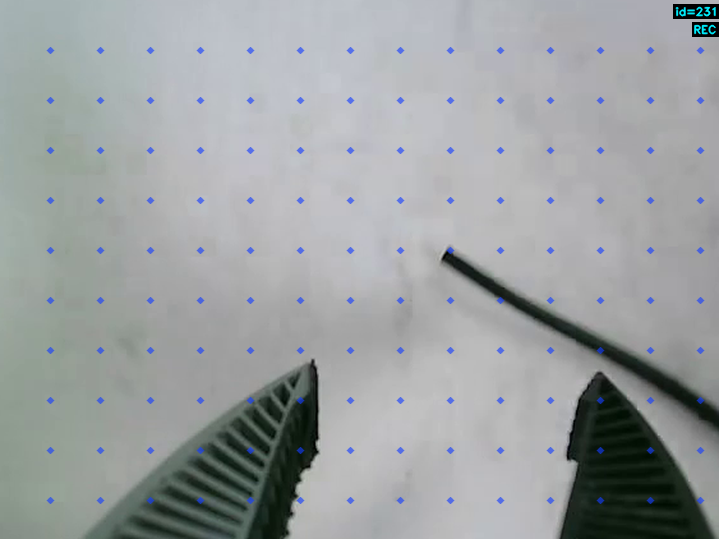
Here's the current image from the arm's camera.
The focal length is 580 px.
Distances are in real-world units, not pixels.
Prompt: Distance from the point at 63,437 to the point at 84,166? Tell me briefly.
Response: Best guess: 7.8 centimetres.

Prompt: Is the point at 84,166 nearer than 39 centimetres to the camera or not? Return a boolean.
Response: true

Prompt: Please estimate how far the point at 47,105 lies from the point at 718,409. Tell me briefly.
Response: 19.8 centimetres or so.

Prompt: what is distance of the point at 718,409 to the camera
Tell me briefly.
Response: Close to 14.8 centimetres.

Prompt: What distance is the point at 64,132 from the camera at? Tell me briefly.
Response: Somewhere near 16.4 centimetres.

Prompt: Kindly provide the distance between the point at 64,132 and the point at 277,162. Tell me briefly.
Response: About 6.3 centimetres apart.

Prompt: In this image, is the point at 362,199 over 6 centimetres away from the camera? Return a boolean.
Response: true

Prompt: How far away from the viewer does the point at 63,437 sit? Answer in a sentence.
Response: Its depth is about 16.5 centimetres.

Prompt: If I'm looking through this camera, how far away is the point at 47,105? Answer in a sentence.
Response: I'd estimate 16.5 centimetres.

